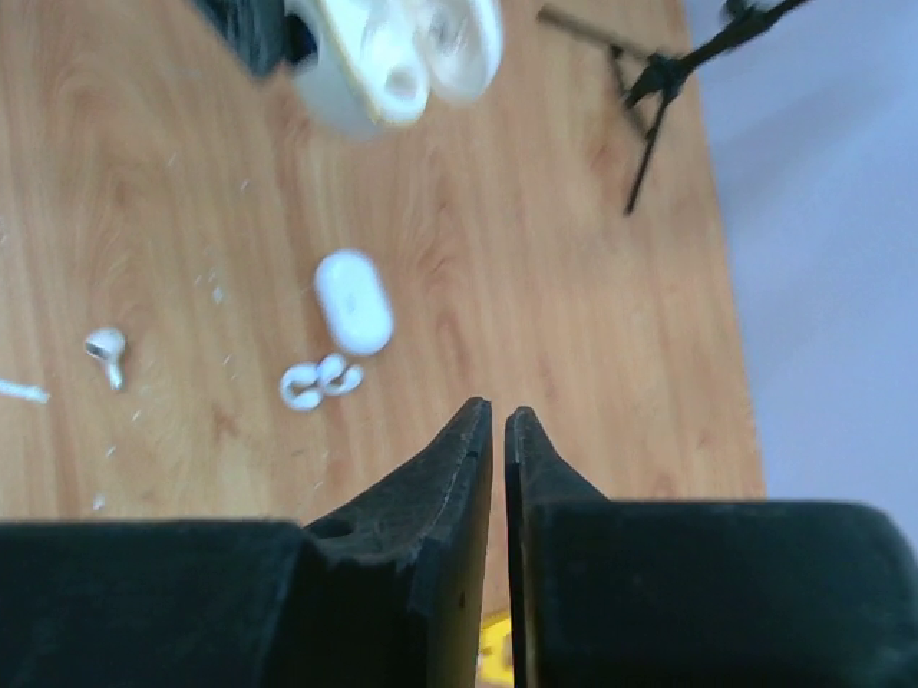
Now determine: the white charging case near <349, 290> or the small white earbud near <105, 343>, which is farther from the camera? white charging case
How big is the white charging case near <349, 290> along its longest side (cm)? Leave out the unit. 6.7
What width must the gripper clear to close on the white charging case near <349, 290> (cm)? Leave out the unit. 4.0
